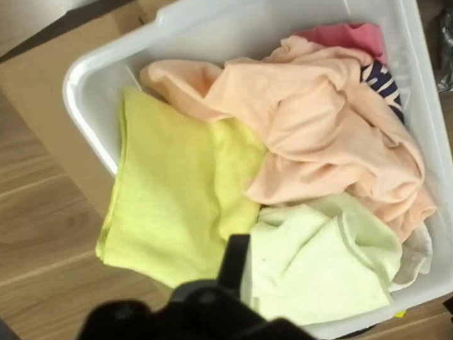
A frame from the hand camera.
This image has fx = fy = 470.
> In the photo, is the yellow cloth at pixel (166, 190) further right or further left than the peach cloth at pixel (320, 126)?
Left
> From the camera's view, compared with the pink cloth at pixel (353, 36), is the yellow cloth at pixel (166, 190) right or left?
Left
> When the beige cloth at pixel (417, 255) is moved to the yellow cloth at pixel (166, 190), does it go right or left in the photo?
Left
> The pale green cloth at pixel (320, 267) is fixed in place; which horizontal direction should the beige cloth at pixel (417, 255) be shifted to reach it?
Left
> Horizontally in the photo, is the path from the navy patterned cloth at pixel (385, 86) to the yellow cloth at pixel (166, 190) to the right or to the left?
Left
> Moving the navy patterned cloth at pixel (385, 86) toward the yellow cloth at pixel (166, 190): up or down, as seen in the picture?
Down
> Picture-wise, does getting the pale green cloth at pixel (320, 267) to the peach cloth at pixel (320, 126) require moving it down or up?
Up
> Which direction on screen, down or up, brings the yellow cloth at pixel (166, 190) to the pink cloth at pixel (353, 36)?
Up
